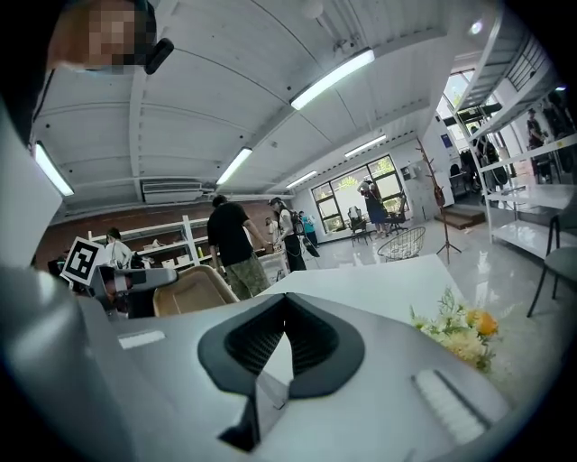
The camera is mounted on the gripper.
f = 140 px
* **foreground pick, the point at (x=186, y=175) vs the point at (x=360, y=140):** The point at (x=186, y=175)
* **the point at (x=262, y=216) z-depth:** 5.00 metres
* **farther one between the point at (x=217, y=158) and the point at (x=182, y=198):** The point at (x=182, y=198)
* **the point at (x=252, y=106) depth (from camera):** 1.62 metres
